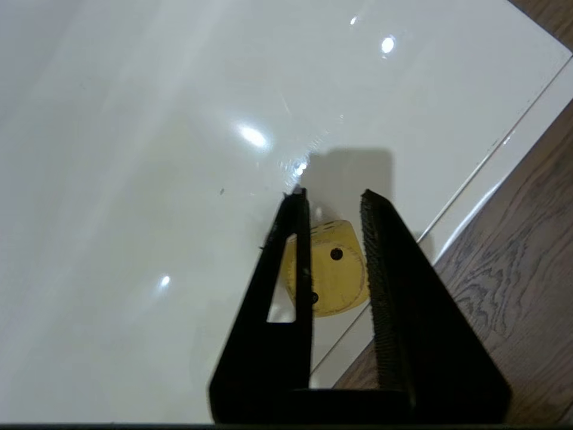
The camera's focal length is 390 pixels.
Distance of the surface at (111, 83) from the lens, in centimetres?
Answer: Close to 28.1 cm.
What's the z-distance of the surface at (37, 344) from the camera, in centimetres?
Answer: 31.1 cm or so.
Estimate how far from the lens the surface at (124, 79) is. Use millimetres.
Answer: I'd say 279 mm.
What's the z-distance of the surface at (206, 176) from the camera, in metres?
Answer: Around 0.278 m.
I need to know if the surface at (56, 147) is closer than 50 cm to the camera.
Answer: Yes
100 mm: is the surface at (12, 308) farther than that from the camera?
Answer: Yes
